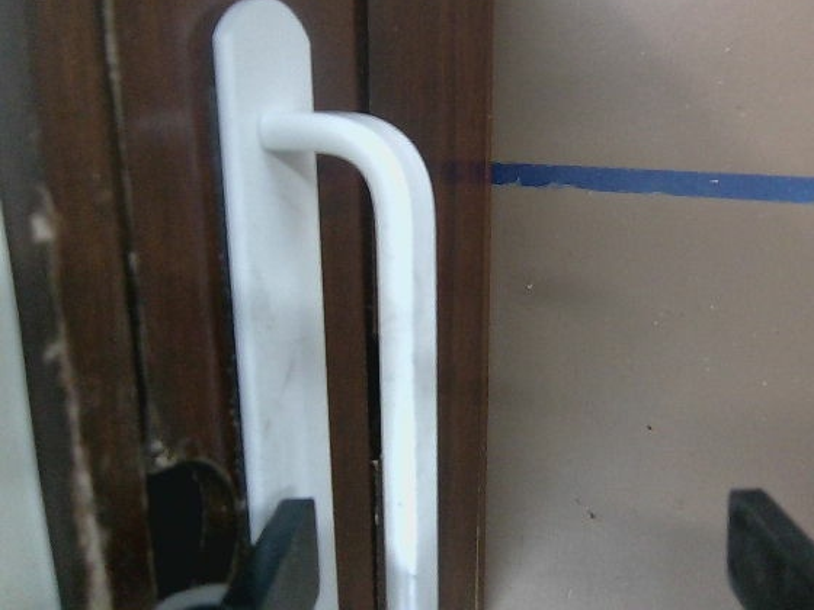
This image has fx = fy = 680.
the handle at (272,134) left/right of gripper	left
